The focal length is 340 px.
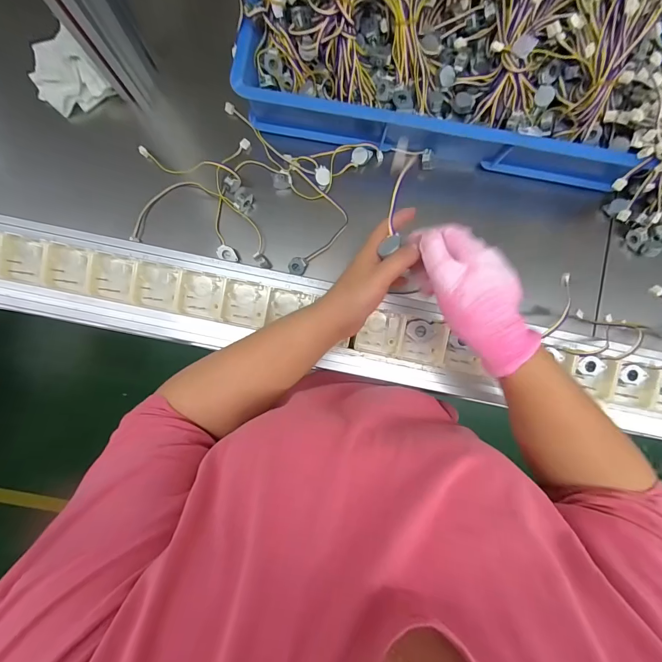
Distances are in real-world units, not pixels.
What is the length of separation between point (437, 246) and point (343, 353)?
167mm

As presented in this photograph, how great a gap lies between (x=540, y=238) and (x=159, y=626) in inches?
28.64

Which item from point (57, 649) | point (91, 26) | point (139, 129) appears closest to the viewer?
point (57, 649)

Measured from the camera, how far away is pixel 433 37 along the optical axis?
1.500 ft

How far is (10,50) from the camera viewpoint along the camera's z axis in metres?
0.893

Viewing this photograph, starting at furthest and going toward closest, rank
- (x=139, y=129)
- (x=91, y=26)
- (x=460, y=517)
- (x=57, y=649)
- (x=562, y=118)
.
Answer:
1. (x=139, y=129)
2. (x=562, y=118)
3. (x=91, y=26)
4. (x=460, y=517)
5. (x=57, y=649)

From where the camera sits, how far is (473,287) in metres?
0.271

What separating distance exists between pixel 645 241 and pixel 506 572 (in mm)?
584

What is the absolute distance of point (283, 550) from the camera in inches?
7.25

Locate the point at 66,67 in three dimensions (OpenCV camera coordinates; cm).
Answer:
(-39.8, -39.6, 51.9)

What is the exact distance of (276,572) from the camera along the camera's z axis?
0.175 m

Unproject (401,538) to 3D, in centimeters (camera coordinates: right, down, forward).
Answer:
(4.2, 12.3, 20.4)

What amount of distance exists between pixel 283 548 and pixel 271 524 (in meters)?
0.015

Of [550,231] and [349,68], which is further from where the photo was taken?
[550,231]

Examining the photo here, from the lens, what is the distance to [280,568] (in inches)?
6.97

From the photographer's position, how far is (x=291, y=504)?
206 millimetres

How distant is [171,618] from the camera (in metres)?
0.156

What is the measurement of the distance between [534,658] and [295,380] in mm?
240

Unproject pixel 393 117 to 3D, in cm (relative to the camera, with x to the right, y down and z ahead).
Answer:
(8.6, -29.2, 47.0)

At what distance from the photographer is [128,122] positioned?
1.930 ft

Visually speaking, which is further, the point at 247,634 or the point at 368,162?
the point at 368,162

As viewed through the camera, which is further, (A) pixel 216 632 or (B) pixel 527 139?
(B) pixel 527 139

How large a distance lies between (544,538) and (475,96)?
537 mm
